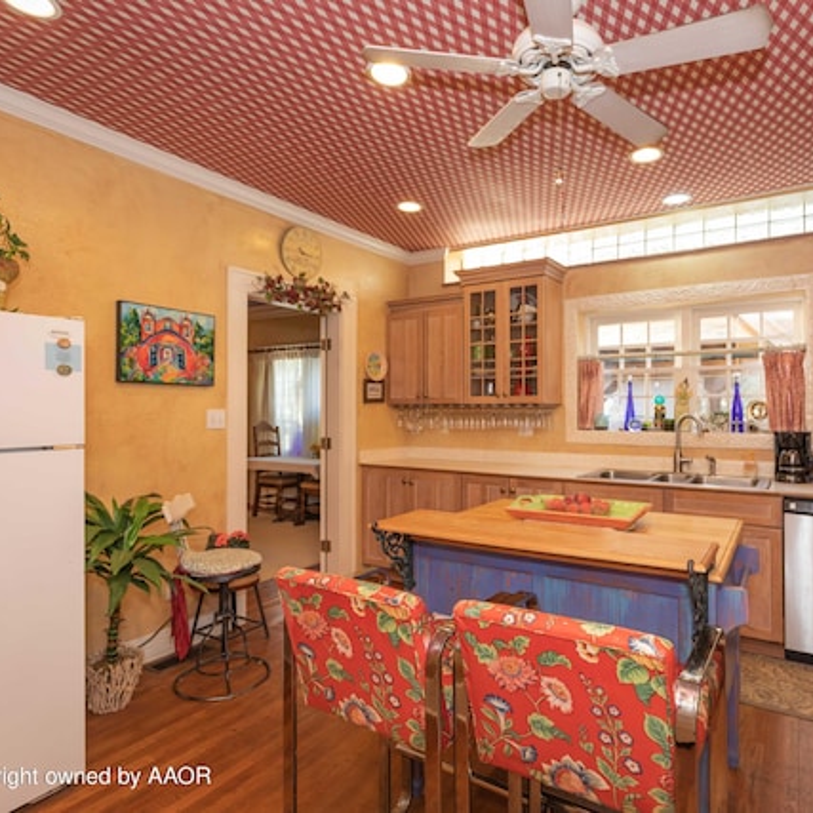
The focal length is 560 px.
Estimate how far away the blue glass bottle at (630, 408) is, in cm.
416.8
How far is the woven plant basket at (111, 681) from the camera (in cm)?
247.5
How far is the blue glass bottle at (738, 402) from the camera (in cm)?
375.2
